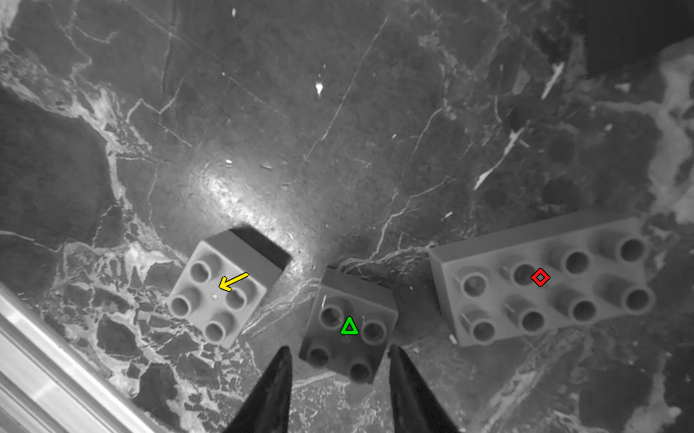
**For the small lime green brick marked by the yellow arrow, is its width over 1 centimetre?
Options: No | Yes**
Yes

